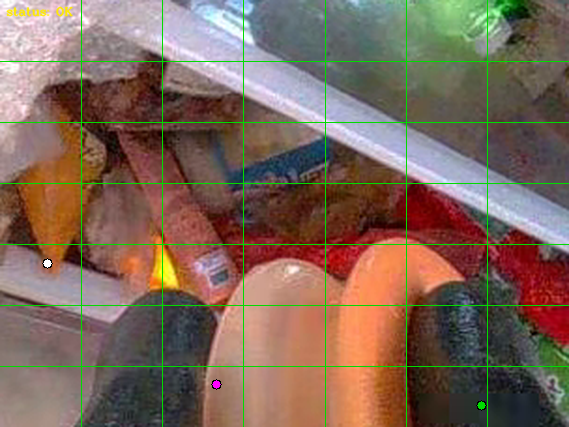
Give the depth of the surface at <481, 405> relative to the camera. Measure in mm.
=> 69 mm or so.
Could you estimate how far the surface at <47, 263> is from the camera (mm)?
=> Somewhere near 416 mm.
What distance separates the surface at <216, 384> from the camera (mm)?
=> 85 mm or so.
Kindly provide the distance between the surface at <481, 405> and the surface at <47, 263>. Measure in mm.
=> Somewhere around 377 mm.
